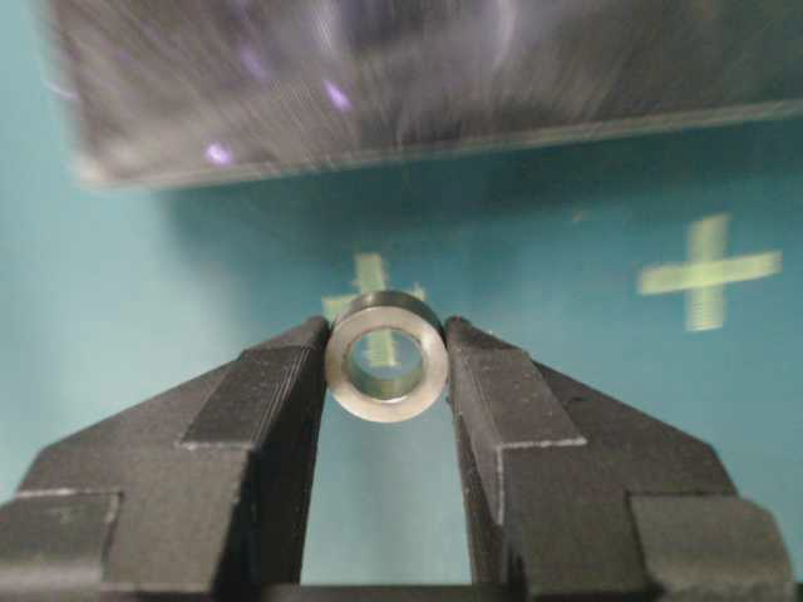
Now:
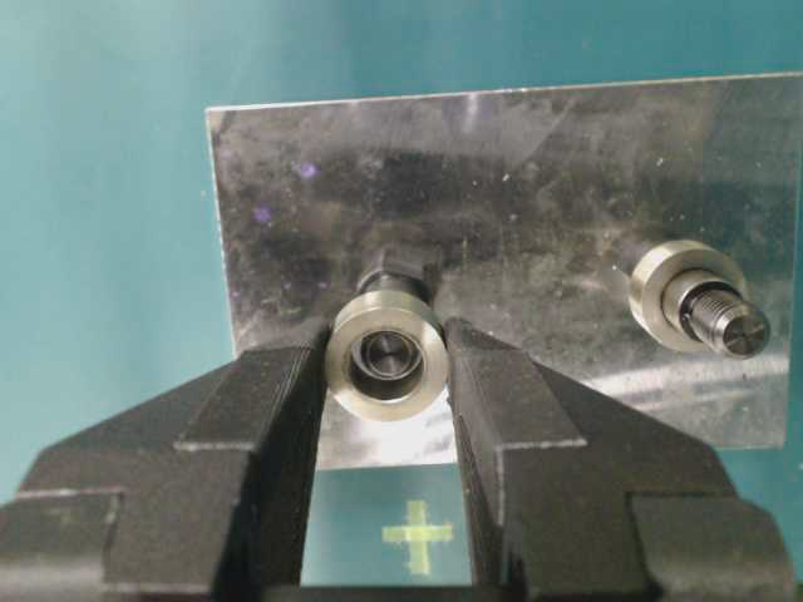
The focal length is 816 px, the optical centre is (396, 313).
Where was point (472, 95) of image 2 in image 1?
out of view
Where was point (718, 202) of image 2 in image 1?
out of view
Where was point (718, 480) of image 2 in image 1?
on the gripper
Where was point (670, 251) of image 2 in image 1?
out of view
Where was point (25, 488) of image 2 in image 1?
on the gripper
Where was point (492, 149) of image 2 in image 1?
out of view
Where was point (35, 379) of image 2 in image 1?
out of view
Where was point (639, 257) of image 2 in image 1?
out of view
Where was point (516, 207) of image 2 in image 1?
out of view
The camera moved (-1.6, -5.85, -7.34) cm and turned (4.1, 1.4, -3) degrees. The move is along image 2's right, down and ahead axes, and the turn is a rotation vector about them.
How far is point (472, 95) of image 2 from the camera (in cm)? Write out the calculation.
Match in image 1: out of view, so can't triangulate
Estimated depth ≈ 20.1 cm
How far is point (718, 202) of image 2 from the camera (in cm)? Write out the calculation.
Match in image 1: out of view, so can't triangulate
Estimated depth ≈ 20.7 cm
